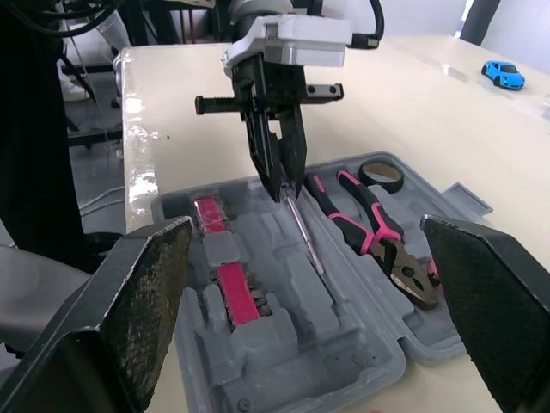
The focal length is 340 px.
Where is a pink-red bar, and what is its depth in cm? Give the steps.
Pixel: (241, 305)
Edge pixels: (225, 297), (248, 289)
Apparent size = √((248 − 225)² + (297 − 289)²) = 24 px
Actual size ≈ 1.5 cm
Distance from the camera = focal length × actual size ÷ apparent size = 340 × 1.5 ÷ 24 = 21.2 cm
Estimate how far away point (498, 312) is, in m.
0.068
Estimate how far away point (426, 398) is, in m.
0.185
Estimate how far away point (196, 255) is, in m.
0.248
